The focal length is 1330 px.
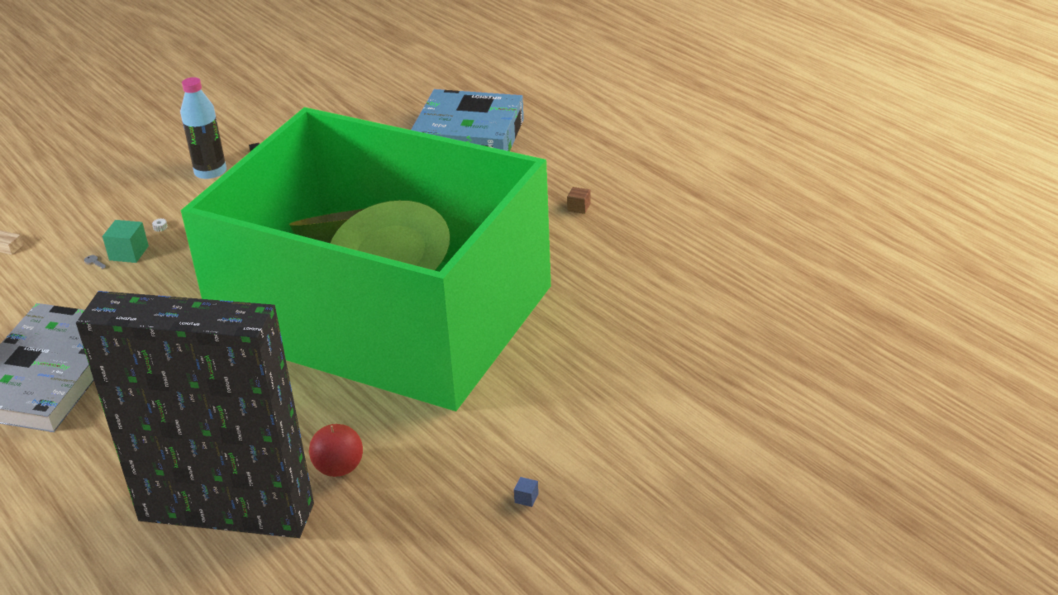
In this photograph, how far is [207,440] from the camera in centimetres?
151.3

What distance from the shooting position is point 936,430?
1.70 m

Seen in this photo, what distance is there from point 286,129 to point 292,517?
629 millimetres

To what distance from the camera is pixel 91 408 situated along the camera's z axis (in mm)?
1794

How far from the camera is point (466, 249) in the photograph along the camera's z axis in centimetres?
167.3

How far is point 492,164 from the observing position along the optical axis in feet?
6.14

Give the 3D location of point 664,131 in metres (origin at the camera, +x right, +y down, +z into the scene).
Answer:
(0.236, -0.289, 2.314)

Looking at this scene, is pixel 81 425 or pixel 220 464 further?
pixel 81 425

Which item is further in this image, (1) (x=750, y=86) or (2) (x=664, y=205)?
(1) (x=750, y=86)

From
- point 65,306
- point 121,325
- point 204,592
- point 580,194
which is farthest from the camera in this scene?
point 580,194

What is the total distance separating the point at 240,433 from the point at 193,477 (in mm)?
108

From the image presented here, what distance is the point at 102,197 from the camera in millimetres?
2217

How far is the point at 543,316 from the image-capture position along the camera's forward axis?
1.91 m

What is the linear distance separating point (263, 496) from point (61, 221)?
0.83 metres

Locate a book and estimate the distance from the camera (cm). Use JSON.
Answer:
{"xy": [43, 368], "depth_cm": 181.9}

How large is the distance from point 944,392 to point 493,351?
0.60m

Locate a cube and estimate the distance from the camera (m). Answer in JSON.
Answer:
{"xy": [579, 200], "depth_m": 2.107}

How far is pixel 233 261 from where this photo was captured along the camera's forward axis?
178.5 centimetres

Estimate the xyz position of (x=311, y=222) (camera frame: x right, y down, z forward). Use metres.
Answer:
(-0.327, -0.112, 1.989)
